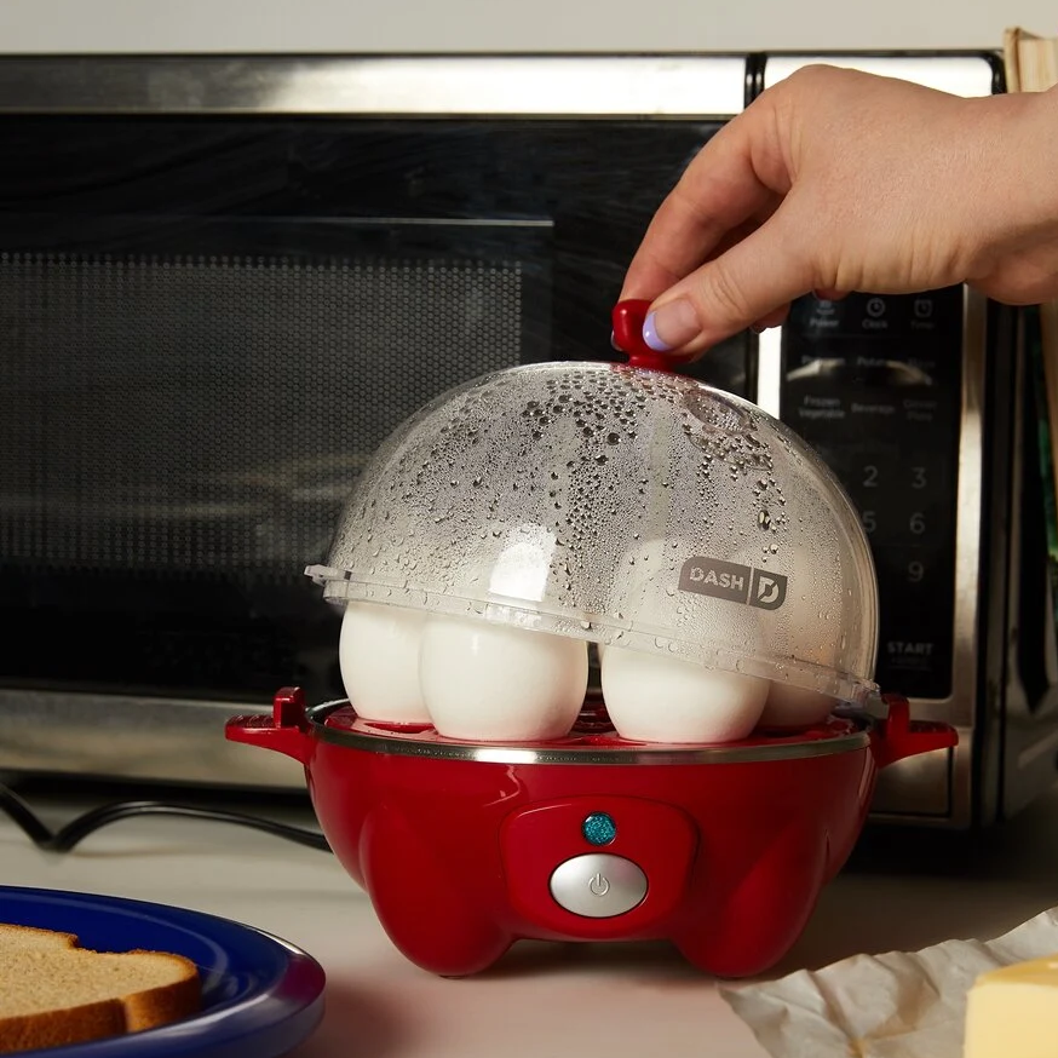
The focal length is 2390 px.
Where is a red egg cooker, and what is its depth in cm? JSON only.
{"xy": [588, 832], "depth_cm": 61.6}
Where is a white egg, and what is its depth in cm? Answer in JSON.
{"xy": [501, 680], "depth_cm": 61.6}
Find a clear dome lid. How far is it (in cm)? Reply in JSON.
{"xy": [619, 525], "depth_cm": 63.3}
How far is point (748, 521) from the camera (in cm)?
64.4
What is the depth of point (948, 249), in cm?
70.3
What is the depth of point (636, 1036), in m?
0.619
